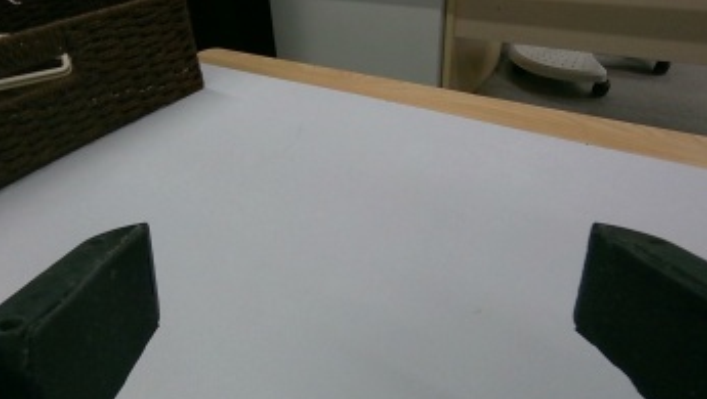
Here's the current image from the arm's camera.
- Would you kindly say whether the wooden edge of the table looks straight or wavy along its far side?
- Mostly straight.
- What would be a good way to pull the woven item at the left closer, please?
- Pull it gently by its handle.
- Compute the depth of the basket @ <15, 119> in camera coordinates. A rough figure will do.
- 15 in.
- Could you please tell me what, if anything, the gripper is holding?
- It isn't holding anything.
